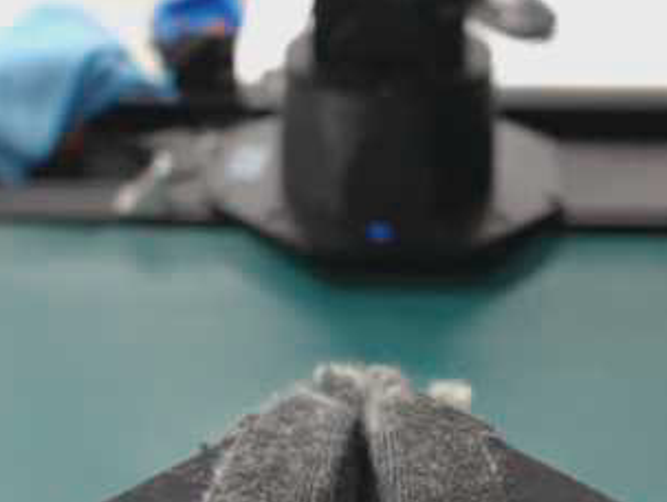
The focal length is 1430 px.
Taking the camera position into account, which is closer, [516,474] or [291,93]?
[516,474]

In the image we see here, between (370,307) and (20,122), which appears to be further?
(20,122)

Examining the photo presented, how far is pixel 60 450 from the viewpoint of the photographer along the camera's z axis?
0.658 meters

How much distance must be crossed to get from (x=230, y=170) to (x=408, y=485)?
0.781 m

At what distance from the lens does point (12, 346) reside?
29.24 inches

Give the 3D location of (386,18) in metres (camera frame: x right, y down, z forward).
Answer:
(0.028, -0.122, 0.767)

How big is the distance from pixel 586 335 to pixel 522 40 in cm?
45.2

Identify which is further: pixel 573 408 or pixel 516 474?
pixel 573 408

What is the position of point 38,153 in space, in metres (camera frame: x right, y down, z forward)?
(-0.184, -0.061, 0.910)

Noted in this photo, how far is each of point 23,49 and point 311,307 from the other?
28.8 cm

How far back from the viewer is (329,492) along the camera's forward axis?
116 mm

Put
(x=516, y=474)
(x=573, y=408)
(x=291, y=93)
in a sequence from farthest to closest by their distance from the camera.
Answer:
(x=291, y=93) → (x=573, y=408) → (x=516, y=474)

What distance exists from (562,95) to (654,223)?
7.11 inches

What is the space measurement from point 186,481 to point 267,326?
0.641m

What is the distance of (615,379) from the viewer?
2.313 ft

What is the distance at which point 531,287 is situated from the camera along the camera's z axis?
791mm

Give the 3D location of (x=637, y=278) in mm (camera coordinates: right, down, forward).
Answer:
(170, 15, 798)

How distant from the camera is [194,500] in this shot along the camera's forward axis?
108 mm

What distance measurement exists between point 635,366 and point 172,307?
0.813 feet

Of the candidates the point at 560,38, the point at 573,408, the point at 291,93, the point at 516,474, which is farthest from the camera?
the point at 560,38

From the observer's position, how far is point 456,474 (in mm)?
113

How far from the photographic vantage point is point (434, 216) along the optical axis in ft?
2.687

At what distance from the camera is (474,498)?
0.107m
